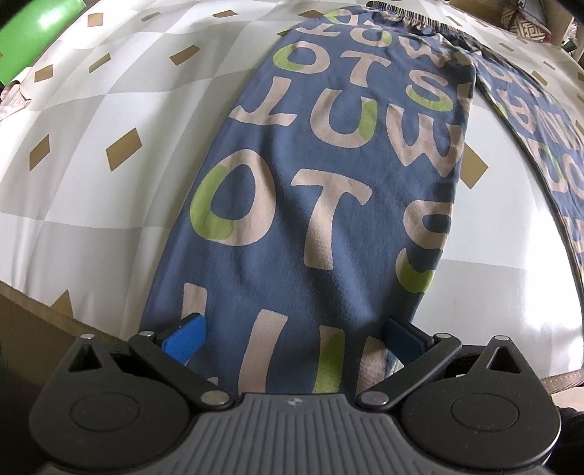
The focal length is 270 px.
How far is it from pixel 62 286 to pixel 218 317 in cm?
16.7

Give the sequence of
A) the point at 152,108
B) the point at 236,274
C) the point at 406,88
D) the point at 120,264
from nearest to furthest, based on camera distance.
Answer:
1. the point at 236,274
2. the point at 120,264
3. the point at 406,88
4. the point at 152,108

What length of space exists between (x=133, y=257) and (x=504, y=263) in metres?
0.280

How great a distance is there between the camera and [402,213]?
171 mm

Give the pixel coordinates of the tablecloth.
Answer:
[95,121]

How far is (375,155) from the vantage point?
0.619ft

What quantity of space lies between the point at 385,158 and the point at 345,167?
34mm

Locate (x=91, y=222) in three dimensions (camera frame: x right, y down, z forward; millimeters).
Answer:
(-187, -28, 199)

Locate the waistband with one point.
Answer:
[412,20]

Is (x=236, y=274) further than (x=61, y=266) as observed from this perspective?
No

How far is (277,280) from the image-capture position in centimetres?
15.7

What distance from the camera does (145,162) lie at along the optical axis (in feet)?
0.704

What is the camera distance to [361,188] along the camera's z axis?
0.587ft

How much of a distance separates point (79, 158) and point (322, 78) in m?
0.283

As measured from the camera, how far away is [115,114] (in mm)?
246

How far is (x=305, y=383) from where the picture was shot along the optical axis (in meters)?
0.137

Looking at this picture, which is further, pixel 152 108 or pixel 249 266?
pixel 152 108

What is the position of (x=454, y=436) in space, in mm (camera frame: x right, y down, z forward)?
(34, 39, 40)

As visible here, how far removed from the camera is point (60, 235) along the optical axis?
0.644 feet
